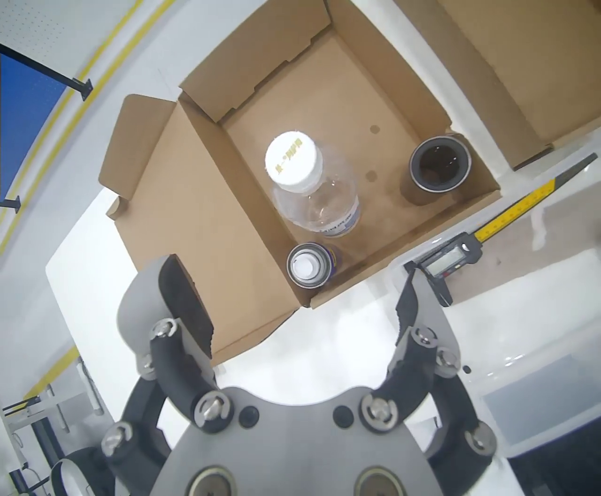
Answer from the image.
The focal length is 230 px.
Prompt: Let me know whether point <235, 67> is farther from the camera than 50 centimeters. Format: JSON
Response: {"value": false}

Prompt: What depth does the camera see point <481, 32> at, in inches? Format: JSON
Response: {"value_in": 7.1}

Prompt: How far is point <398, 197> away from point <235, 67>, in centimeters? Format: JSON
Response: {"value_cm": 26.5}

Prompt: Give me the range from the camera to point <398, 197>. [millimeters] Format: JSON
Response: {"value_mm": 271}

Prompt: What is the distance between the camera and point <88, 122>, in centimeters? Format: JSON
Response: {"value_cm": 164.2}

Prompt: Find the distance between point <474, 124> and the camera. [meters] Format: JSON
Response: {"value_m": 0.242}

